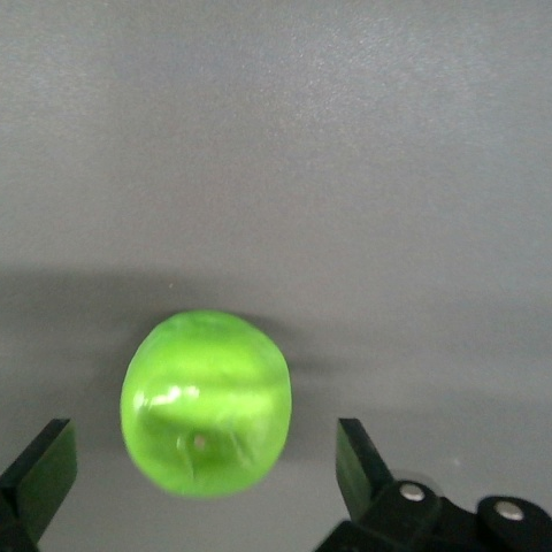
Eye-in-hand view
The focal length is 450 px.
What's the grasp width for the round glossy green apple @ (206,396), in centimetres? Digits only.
7
